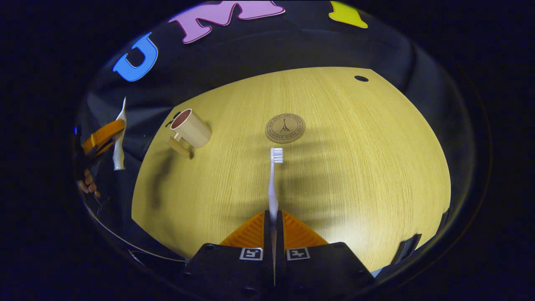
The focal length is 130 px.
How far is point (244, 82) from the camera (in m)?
0.493
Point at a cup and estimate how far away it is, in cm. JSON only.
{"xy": [192, 130], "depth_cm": 29.3}
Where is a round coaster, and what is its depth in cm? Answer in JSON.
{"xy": [285, 128], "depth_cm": 29.8}
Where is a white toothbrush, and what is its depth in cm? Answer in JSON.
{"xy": [273, 157], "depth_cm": 17.9}
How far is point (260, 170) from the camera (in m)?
0.259
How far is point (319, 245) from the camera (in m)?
0.066
